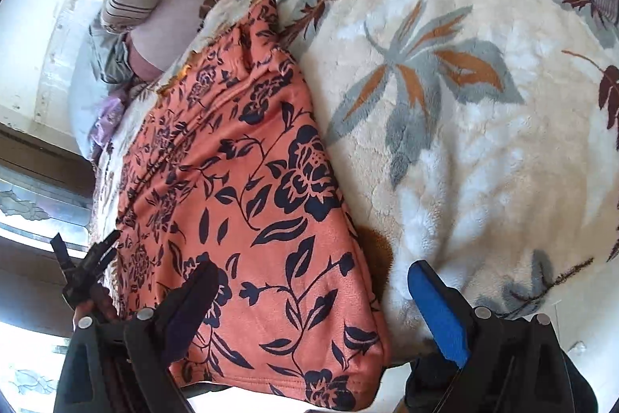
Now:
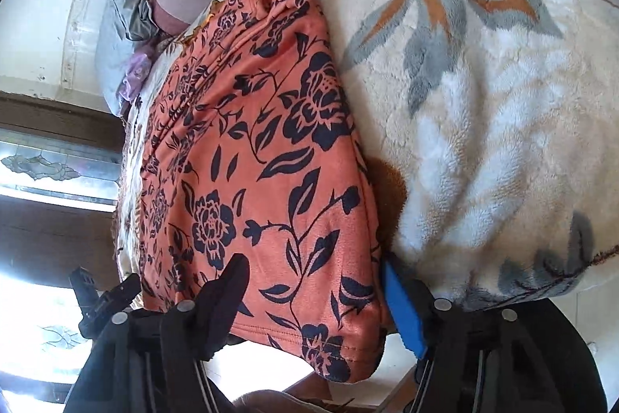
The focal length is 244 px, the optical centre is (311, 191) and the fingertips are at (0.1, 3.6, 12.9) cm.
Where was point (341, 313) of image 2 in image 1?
[348, 356]
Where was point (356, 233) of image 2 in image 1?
[354, 290]
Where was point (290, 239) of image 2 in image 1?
[289, 299]
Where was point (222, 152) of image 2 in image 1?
[210, 215]
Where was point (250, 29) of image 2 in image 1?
[231, 89]
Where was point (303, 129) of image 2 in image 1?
[295, 200]
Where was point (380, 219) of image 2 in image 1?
[373, 278]
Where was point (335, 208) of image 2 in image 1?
[333, 272]
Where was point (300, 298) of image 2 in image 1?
[302, 349]
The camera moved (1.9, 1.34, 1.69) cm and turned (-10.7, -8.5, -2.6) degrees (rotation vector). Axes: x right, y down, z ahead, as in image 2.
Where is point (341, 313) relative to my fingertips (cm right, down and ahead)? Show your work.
Same point in image 1: (348, 356)
Lens distortion: large, but it has little effect on this depth
Corrected for the turn = (348, 356) rotated by (10.7, 8.5, 2.6) degrees = (374, 302)
Disparity in x = 374 − 341 = 33 px
Pixels from centre = 374 − 311 = 63 px
Depth = (focal length × move right − pixels from centre × move ahead) / disparity = (244 × 1.9 − 63 × 1.69) / 33 = (463.6 − 106.47) / 33 = 357.13 / 33 = 10.8 cm
Right of the camera ≈ 1.5 cm
Down from the camera ≈ 6.0 cm
From the fingertips = (right, down, depth) − fingertips = (1.5, 6.0, 10.8) − (0.1, 3.6, 12.9) = (1.4, 2.4, -2.1) cm
Would closing now pinch that exact spot? maybe
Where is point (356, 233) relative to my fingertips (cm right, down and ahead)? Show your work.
Same point in image 1: (354, 290)
Lens distortion: too large to triangulate
Estimated depth ≈ 11.3 cm
Right of the camera = (x − centre x) × depth / focal length = (356 − 311) × 11.3 / 244 = 2.1 cm
Down from the camera = (y − centre y) × depth / focal length = (233 − 191) × 11.3 / 244 = 1.9 cm
From the fingertips = (right, down, depth) − fingertips = (2.1, 1.9, 11.3) − (0.1, 3.6, 12.9) = (2.0, -1.7, -1.6) cm
Would closing now pinch that exact spot? no
